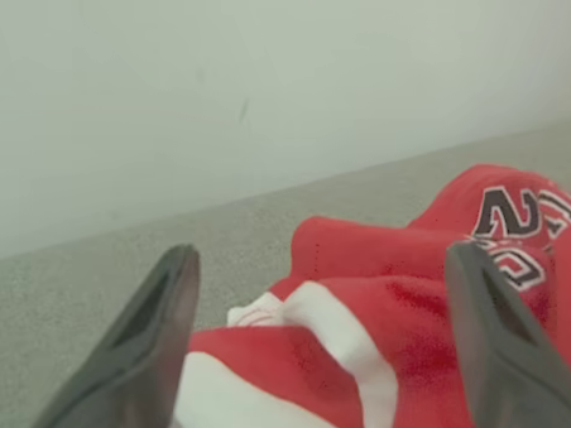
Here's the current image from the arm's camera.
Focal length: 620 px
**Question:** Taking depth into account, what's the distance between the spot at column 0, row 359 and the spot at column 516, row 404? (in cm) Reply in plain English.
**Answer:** The distance from the spot at column 0, row 359 to the spot at column 516, row 404 is 22.4 cm.

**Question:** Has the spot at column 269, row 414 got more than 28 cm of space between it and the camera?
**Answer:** No

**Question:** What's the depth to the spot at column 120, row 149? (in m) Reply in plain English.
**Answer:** The camera is separated from the spot at column 120, row 149 by 0.507 m.

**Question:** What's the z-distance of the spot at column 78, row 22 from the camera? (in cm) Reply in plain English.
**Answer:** The spot at column 78, row 22 lies at roughly 45.5 cm from the camera.

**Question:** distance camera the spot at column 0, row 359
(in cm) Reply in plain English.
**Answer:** The distance from the camera to the spot at column 0, row 359 is 24.8 cm.

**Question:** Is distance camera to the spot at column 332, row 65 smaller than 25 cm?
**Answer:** No

